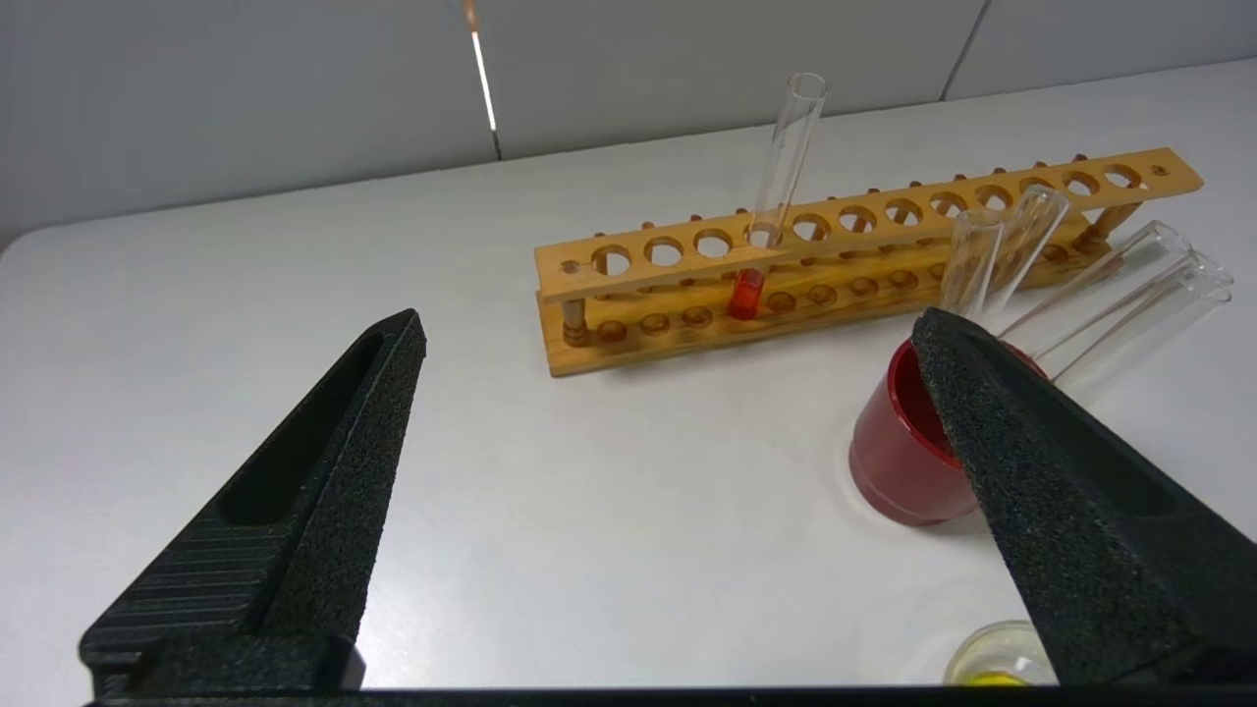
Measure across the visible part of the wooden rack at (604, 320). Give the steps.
True size ≈ 41.8 cm
Edge pixels: (540, 312), (1200, 187)
Size in pixels = √((1200 − 540)² + (312 − 187)²) = 672 px
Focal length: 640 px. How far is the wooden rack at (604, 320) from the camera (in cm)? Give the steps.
Distance from the camera = focal length × true size ÷ size in pixels = 640 × 41.8 ÷ 672 = 39.8 cm
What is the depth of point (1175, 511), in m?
0.07
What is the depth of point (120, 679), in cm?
6.1
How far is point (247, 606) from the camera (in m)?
0.07
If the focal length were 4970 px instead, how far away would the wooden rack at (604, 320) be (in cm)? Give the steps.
Distance from the camera = focal length × true size ÷ size in pixels = 4970 × 41.8 ÷ 672 = 309.1 cm
